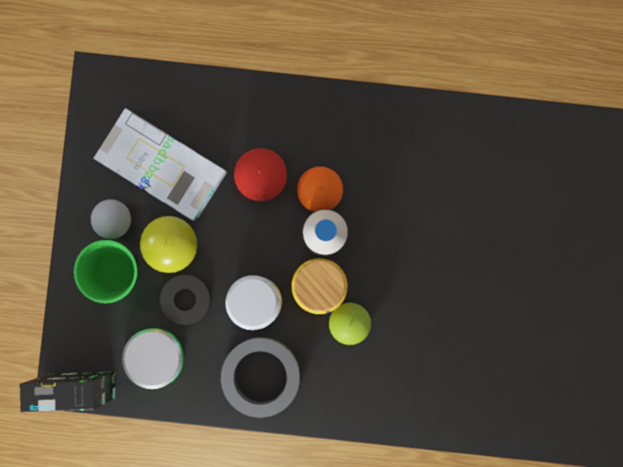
From the viewpoint of this photo, the cup @ <105, 272> is 1.84 m away.
From the viewpoint of this photo, the can @ <153, 358> is 1.80 m away.
From the viewpoint of this photo, the box @ <160, 165> is 1.82 m away.
From the viewpoint of this photo, the surface at <473, 409> is 1.84 m away.
From the viewpoint of this photo, the surface at <22, 348> is 2.58 m away.
From the viewpoint of this photo, the surface at <128, 193> is 1.85 m away.
